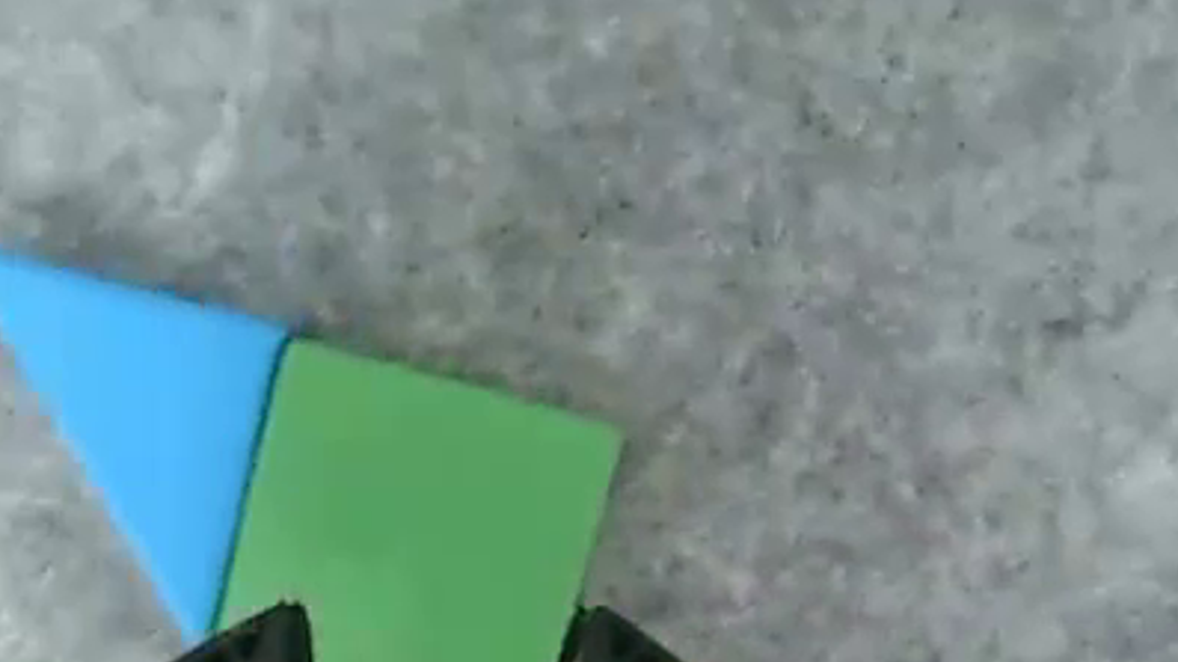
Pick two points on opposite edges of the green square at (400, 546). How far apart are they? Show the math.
True span ≈ 3.5 cm
Edge pixels: (248, 504), (577, 595)
Apparent span = √((577 - 248)² + (595 - 504)²) = 341 px
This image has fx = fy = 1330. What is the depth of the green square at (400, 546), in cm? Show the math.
Distance = focal length × true span / apparent span = 1330 × 3.5 / 341 = 13.7 cm
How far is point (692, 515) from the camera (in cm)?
14.6
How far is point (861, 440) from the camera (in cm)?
14.5
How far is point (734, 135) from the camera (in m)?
0.141
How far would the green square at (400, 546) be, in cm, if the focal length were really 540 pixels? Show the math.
Distance = focal length × true span / apparent span = 540 × 3.5 / 341 = 5.5 cm
